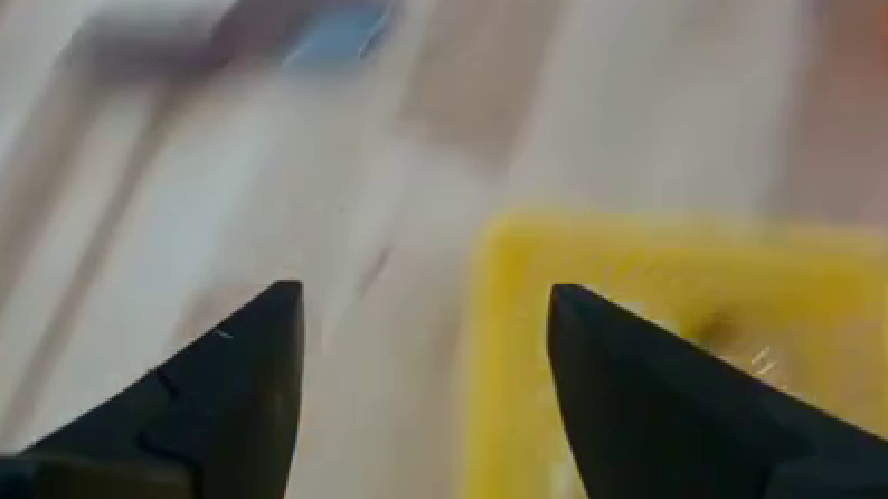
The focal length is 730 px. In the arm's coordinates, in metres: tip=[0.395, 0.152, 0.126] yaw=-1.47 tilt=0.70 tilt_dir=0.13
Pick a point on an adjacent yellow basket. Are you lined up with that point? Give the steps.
Adjacent yellow basket: at (813, 287)
Spot straight below the gripper: (402, 387)
Gap right in the image: about 0.118 m
Gap up in the image: about 0.025 m
Image right, in the arm's axes = (cos(yaw), sin(yaw)) = (cos(-1.47), sin(-1.47)) = (0.101, -0.995)
Image up, in the arm's axes = (-sin(yaw), cos(yaw)) = (0.995, 0.101)
Move = gap right * image right + gap up * image up = 0.118 * (0.101, -0.995) + 0.025 * (0.995, 0.101) = (0.037, -0.115) m
Target = tip + move = (0.395, 0.152) + (0.037, -0.115) = (0.432, 0.037) m
Length of the move = sqrt(0.037^2 + (-0.115)^2) = 0.121 m
Lined up (within 0.02 m)? 0.121 >= 0.02, so no
